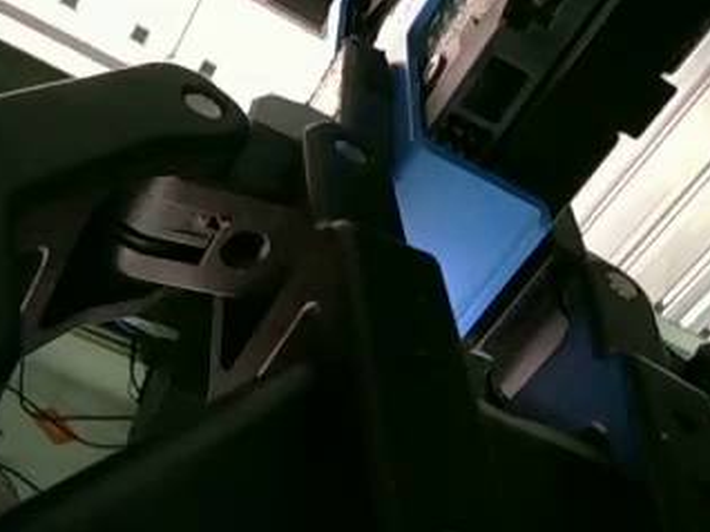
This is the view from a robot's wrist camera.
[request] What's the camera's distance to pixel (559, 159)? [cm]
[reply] 12.9cm
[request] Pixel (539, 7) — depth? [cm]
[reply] 11.9cm
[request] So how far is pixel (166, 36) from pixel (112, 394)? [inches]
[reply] 45.8in
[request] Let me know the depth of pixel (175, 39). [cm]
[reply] 47.4cm
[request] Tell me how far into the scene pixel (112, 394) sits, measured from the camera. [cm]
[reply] 154.0cm
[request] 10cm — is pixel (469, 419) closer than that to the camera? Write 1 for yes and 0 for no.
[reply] 1
